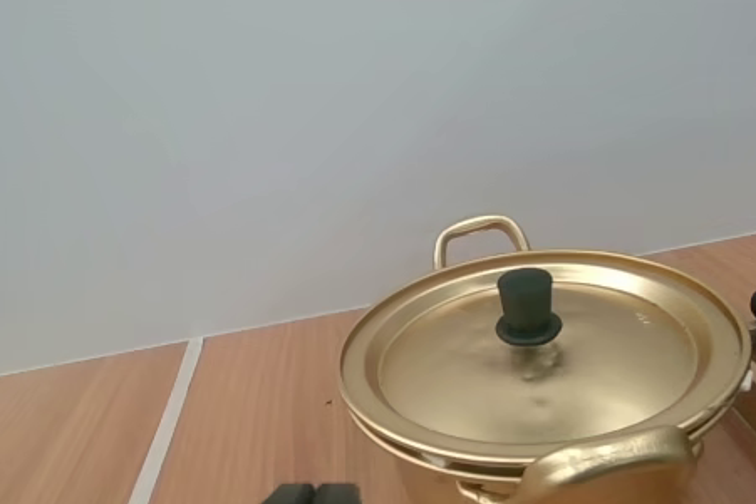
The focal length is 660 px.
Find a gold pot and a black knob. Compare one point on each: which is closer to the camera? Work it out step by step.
Gold pot: pixel (545, 429), depth ≈ 23.1 cm
Black knob: pixel (530, 324), depth ≈ 27.1 cm
Depths: 23.1 < 27.1
Closer: gold pot
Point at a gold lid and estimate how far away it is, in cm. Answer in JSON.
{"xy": [649, 350], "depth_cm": 26.3}
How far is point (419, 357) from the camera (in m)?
0.29
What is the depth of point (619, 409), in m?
0.23
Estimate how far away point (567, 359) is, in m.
0.26
